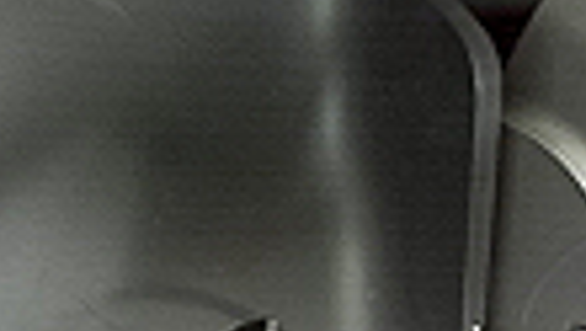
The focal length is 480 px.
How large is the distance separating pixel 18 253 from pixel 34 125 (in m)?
0.037

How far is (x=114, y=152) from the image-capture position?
14.9cm

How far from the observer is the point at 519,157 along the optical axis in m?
0.150

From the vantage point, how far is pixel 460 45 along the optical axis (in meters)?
0.141

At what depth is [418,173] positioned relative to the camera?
16.4 centimetres

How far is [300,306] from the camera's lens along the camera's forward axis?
184 mm

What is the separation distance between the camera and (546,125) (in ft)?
0.467

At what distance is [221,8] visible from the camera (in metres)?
0.154

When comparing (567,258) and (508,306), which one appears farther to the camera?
(508,306)

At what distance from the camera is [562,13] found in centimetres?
13.6

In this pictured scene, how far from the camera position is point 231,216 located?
0.547 ft

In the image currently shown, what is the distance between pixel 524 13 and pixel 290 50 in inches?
6.07

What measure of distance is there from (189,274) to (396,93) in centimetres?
9.3

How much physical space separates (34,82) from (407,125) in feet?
0.373

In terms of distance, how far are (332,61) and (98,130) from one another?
0.079 meters

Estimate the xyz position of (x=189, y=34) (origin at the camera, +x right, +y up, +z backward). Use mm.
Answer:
(-32, 41, -152)

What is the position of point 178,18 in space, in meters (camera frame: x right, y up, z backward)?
(-0.035, 0.045, -0.150)

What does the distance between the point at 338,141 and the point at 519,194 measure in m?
0.065

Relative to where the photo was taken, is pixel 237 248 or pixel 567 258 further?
pixel 237 248

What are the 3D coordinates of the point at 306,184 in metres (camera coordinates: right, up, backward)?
(0.005, -0.007, -0.175)

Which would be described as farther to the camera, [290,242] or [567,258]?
[290,242]
